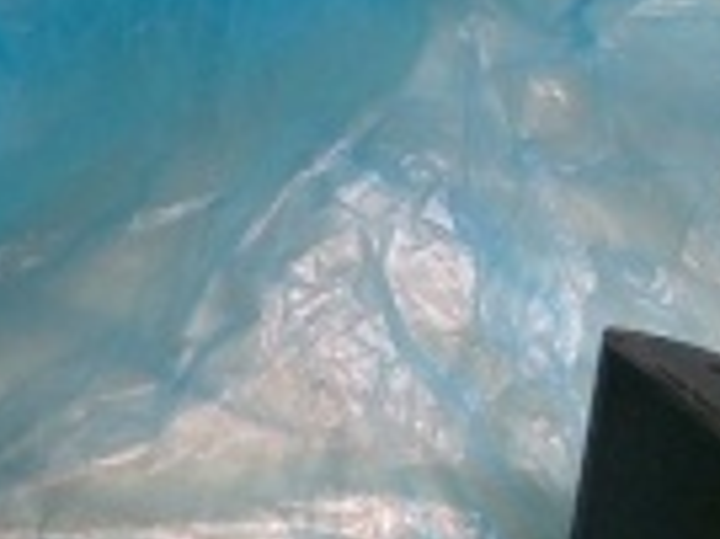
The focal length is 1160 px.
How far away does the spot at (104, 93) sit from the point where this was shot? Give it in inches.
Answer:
5.5 in
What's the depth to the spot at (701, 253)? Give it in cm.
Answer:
12.1 cm
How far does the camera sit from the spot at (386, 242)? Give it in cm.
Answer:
13.2 cm
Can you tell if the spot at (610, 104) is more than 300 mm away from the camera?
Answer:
no
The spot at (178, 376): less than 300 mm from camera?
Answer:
yes
